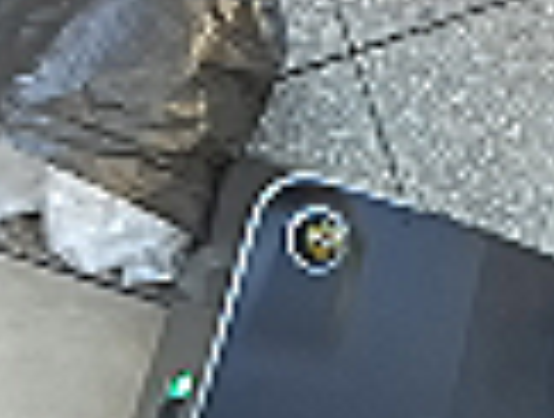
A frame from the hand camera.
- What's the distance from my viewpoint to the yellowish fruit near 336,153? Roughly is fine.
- Yellowish fruit not visible
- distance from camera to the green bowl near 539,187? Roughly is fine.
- Can't see any green bowl
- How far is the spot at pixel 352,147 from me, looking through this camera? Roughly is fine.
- 89 centimeters
